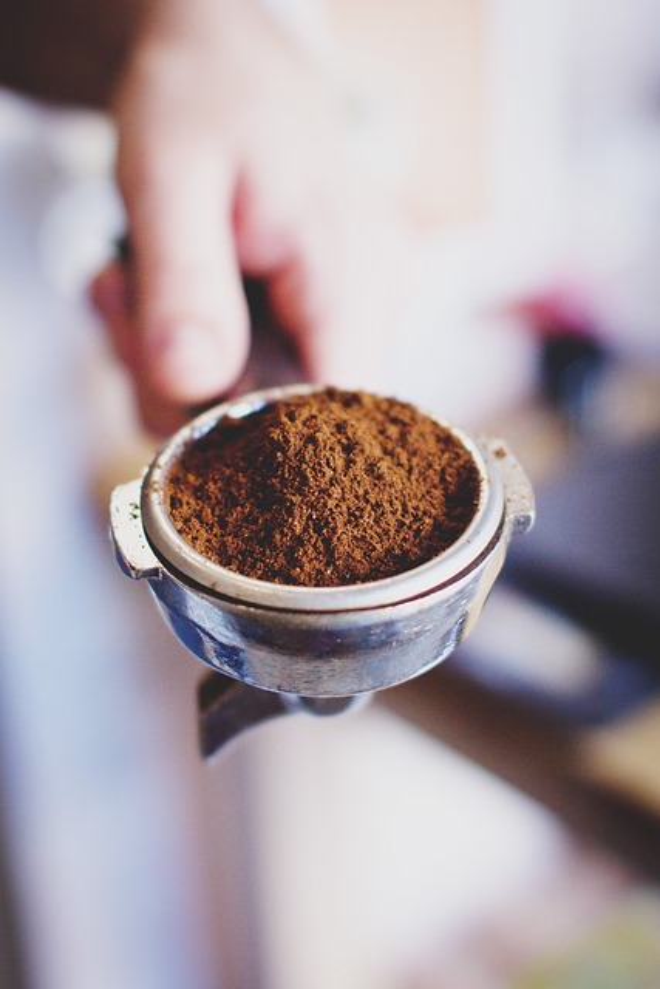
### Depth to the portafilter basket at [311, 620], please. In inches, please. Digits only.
9.4

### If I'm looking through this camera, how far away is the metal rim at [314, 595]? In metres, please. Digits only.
0.240

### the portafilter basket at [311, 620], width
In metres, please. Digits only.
0.063

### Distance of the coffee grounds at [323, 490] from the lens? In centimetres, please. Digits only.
26.0

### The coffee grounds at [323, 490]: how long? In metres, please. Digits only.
0.062

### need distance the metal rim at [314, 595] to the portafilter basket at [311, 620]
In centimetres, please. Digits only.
0.5

